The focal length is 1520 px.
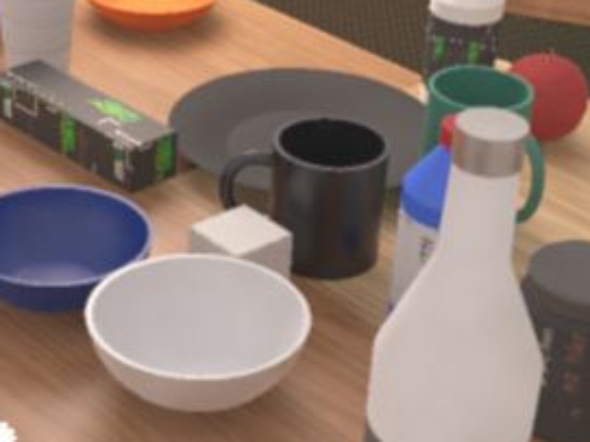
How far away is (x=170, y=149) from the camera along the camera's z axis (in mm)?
1174

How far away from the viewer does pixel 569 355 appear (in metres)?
0.889

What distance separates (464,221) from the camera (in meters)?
0.631

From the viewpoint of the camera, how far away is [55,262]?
3.495 ft

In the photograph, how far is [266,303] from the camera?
985 mm

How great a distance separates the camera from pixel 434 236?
97.2 cm

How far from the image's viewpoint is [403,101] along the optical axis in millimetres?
1290

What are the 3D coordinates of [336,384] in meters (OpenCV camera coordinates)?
(0.026, 0.104, 0.968)

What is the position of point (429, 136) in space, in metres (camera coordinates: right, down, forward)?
(0.098, -0.062, 1.114)

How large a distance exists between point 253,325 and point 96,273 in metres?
0.134

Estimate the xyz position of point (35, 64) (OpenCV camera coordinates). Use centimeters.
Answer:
(-21.4, -12.9, 125.8)

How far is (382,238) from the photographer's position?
1.129 metres

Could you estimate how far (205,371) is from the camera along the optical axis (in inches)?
37.99
